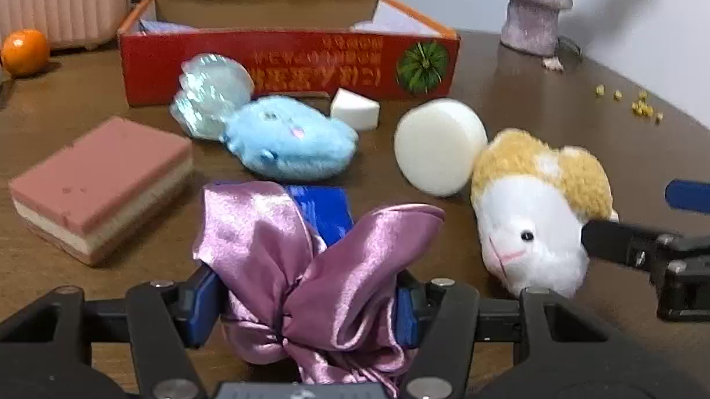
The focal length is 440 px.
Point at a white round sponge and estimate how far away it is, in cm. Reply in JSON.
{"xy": [440, 137], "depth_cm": 27.1}
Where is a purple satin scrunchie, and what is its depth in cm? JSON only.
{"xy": [307, 302], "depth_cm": 11.7}
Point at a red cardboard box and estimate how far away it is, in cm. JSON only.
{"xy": [295, 42], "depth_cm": 37.9}
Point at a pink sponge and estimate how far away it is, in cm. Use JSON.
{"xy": [95, 191], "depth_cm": 21.5}
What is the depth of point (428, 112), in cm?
27.6
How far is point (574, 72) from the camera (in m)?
0.63
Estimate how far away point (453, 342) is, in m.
0.08
